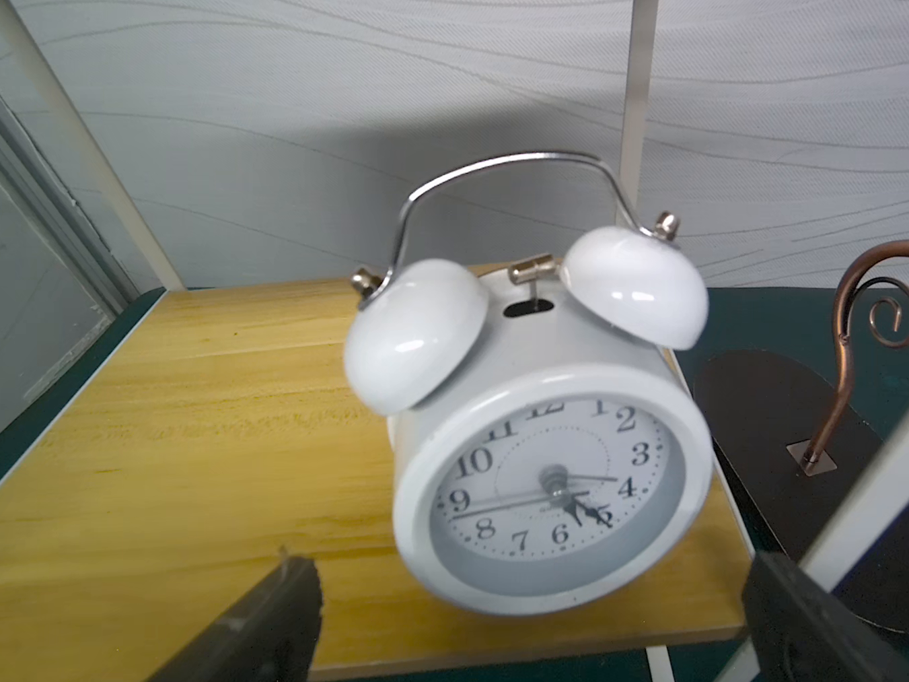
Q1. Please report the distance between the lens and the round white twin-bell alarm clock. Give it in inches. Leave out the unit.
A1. 4.5

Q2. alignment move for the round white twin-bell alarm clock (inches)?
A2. right by 0.1, up by 0.7

